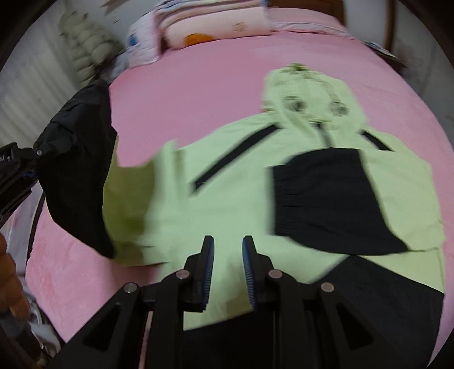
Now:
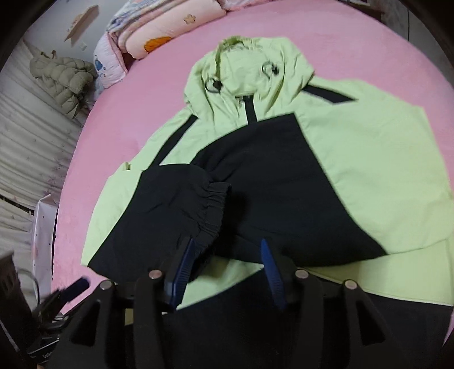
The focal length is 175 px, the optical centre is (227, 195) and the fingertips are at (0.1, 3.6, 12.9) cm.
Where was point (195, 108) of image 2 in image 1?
[282, 117]
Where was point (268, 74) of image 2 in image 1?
[338, 111]
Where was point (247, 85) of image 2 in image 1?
[320, 114]
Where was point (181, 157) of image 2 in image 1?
[266, 157]
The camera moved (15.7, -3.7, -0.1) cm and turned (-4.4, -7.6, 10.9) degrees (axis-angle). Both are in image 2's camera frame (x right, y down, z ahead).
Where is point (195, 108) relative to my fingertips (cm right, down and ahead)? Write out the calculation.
In image 1: (282, 117)
Lens distortion: too large to triangulate
Estimated depth: about 26.6 cm
Right of the camera: about -5.4 cm
Down from the camera: about -14.8 cm
Offset = (right, down, depth) - fingertips = (-5.4, -14.8, 26.6) - (0.1, 3.6, 12.9) = (-5.5, -18.4, 13.7) cm
Between the fingers? no
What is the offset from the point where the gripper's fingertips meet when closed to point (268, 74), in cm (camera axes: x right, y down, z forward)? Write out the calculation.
In image 1: (338, 111)
Lens distortion: too large to triangulate
Estimated depth: about 22.9 cm
Right of the camera: about 6.7 cm
Down from the camera: about -19.9 cm
Offset = (right, down, depth) - fingertips = (6.7, -19.9, 22.9) - (0.1, 3.6, 12.9) = (6.6, -23.5, 10.0) cm
Between the fingers? no
